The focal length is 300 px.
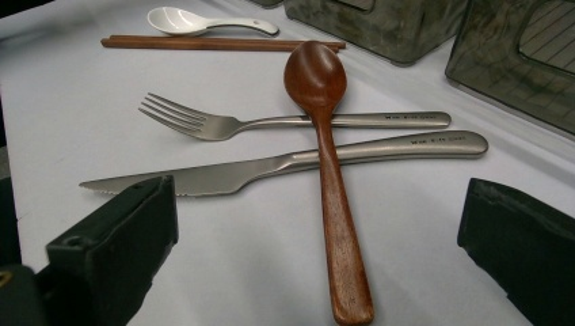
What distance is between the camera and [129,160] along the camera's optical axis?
192 mm

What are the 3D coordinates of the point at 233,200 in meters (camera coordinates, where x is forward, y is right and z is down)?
(0.159, -0.029, 0.020)

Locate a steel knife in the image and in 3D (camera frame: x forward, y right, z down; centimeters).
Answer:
(271, 166), at (16.6, -0.9, 0.2)

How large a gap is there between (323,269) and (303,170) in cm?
5.6

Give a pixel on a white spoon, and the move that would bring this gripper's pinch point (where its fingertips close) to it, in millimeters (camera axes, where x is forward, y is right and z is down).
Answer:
[197, 22], offset (179, -98, -146)

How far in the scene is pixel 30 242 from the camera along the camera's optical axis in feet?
0.530

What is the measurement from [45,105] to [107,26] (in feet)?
0.491

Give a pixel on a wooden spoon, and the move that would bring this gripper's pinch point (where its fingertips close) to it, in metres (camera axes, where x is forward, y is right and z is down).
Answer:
[332,184], offset (0.035, 0.014, 0.004)

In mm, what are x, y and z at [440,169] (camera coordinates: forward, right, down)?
(153, 79, 3)

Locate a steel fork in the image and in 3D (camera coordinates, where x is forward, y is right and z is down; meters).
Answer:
[224, 124], at (0.197, -0.042, -0.026)

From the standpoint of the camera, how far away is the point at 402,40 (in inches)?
7.94

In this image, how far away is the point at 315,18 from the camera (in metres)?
0.259

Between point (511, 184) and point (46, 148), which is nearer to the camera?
point (511, 184)

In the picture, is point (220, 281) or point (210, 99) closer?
point (220, 281)

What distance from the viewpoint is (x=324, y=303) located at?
0.391 ft

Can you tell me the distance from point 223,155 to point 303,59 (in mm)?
83

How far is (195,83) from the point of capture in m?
0.241

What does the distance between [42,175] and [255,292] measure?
17.2 centimetres

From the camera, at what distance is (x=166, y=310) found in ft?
0.416

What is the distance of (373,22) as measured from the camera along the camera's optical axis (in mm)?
211

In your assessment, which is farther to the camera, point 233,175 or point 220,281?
point 233,175
